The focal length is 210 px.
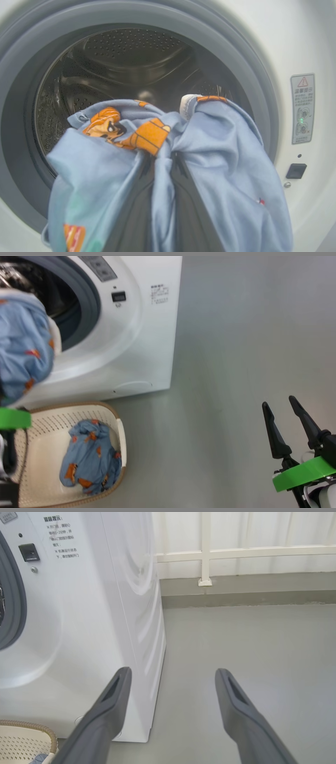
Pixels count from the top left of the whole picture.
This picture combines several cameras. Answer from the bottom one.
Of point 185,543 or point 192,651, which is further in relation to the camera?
point 185,543

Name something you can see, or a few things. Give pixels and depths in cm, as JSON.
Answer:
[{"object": "machine", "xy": [97, 613], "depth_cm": 29.7}, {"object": "white railing", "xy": [278, 550], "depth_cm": 100.9}]

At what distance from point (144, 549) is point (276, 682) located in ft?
1.718

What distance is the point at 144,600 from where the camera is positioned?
479 mm

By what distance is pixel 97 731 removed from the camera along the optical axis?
0.068 m

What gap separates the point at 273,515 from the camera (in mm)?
955

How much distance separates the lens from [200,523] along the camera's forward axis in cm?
98.8

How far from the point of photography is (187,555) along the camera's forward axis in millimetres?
1031

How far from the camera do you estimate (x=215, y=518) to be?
3.242 feet

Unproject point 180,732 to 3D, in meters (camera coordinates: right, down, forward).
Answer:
(0.032, 0.237, 0.534)

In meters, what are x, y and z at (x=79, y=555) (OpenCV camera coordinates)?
(-0.105, -0.098, 0.253)

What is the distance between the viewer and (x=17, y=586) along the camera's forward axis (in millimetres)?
302

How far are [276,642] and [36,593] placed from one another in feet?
2.541

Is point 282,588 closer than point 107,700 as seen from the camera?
No

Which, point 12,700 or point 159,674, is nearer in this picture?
point 12,700

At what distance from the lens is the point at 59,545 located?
247 mm

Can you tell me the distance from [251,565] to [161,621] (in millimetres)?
711

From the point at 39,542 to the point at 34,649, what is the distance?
0.194m
